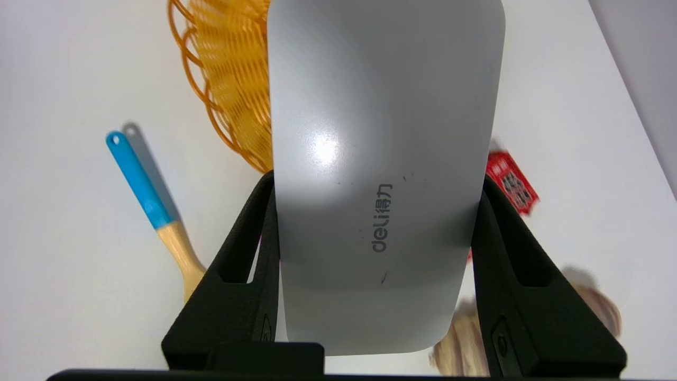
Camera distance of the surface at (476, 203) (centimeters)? That's 10.9 cm.
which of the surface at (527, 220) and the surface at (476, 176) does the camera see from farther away I'd go with the surface at (527, 220).
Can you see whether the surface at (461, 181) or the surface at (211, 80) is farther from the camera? The surface at (211, 80).
